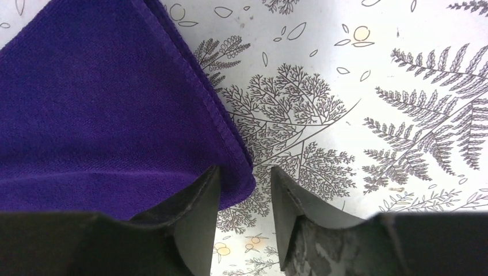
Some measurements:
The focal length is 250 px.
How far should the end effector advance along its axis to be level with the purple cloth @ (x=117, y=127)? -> 0.027 m.
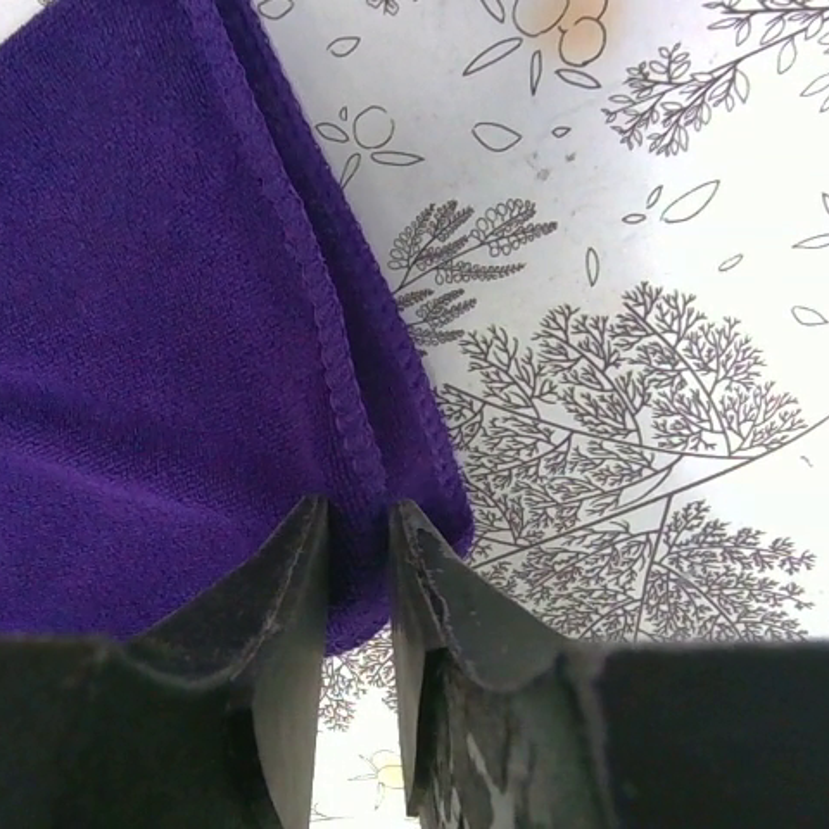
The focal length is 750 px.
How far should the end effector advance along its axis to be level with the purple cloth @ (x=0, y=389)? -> 0.043 m.
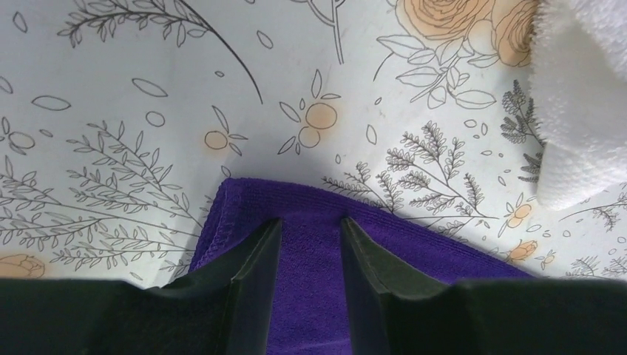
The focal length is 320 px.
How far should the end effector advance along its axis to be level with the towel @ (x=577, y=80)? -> 0.015 m.
